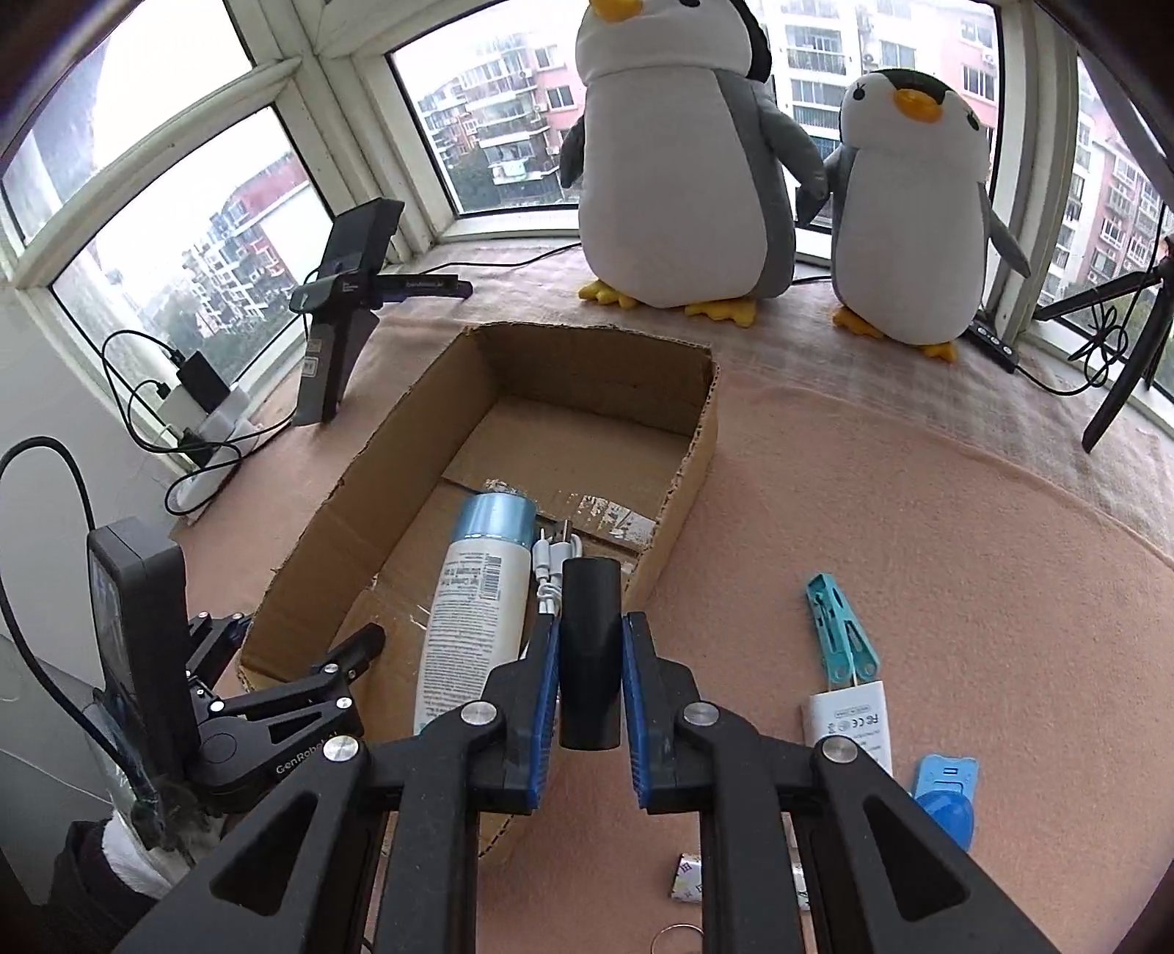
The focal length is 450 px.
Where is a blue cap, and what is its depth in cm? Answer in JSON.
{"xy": [486, 514], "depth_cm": 22.3}
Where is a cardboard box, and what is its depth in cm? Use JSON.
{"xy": [593, 422], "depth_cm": 27.1}
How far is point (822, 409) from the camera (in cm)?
24.1
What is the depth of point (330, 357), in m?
0.330
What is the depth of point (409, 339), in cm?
40.3
